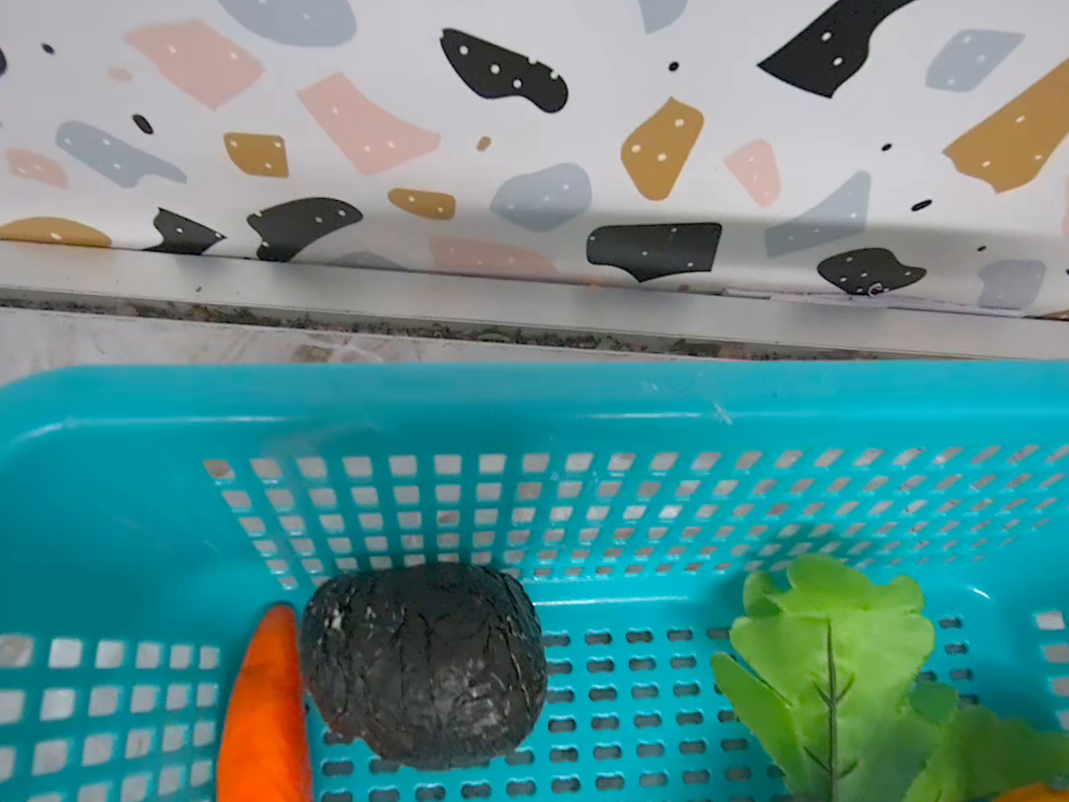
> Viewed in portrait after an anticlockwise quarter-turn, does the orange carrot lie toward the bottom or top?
bottom
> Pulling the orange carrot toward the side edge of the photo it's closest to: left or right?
left
